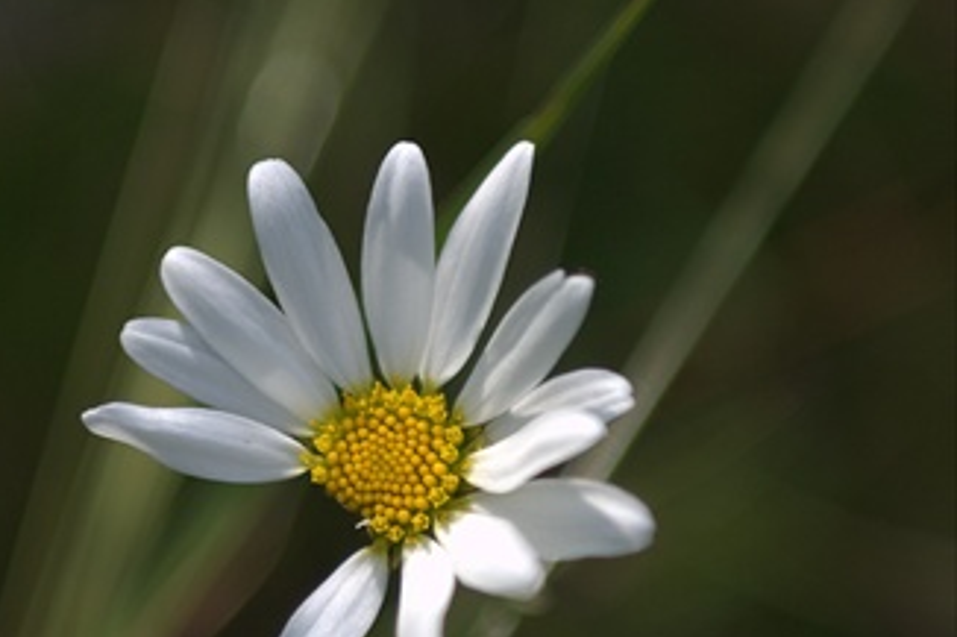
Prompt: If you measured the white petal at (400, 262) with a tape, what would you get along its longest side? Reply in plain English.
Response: I'd guess 1.7 cm.

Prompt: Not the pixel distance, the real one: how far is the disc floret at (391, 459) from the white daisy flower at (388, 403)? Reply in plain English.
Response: Straight line: 0.5 cm.

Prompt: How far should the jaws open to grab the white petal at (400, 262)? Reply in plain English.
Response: I'd say 0.5 cm.

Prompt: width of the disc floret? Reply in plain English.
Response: It measures about 1.2 cm.

